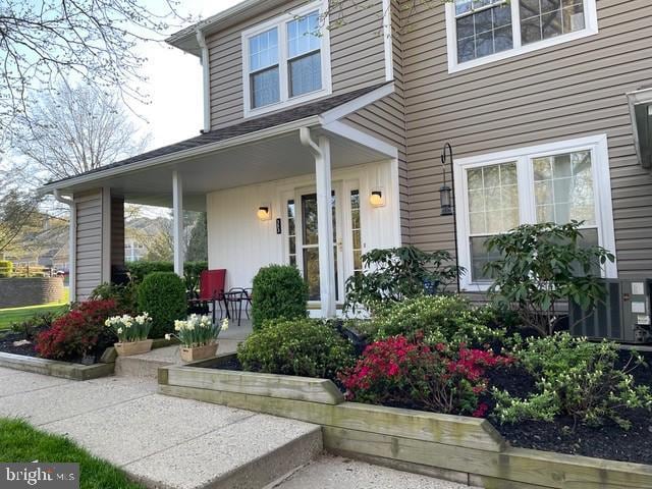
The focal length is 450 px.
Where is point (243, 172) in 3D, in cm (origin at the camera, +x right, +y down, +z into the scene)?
(-124, -109, 688)

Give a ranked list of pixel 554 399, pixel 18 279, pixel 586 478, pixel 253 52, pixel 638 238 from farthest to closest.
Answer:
pixel 18 279, pixel 253 52, pixel 638 238, pixel 554 399, pixel 586 478

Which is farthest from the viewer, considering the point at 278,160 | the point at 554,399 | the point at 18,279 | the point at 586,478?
the point at 18,279

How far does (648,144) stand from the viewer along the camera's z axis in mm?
4207

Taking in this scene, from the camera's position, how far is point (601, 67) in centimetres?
532

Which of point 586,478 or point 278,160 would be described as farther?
point 278,160

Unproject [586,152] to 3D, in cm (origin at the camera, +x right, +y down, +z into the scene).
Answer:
(310, -110, 540)

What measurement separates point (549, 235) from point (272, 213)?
4414 mm

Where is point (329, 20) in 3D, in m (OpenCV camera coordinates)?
(0.05, -3.29, 6.67)

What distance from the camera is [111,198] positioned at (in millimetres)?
8391

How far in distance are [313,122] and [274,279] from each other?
170 centimetres

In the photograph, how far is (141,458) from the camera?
2383 mm

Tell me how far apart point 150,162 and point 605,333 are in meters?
5.79

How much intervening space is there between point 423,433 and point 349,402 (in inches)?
21.3

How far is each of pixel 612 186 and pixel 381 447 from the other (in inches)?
171

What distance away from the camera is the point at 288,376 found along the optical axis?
3137 millimetres

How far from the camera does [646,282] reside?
4.15 meters

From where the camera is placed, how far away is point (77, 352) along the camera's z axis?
489cm

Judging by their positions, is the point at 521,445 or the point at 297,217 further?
the point at 297,217

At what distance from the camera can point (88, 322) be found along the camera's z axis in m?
4.98

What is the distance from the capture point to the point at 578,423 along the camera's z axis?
2.63 meters

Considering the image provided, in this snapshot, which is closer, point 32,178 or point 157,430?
point 157,430

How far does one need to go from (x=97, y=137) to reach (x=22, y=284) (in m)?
6.71
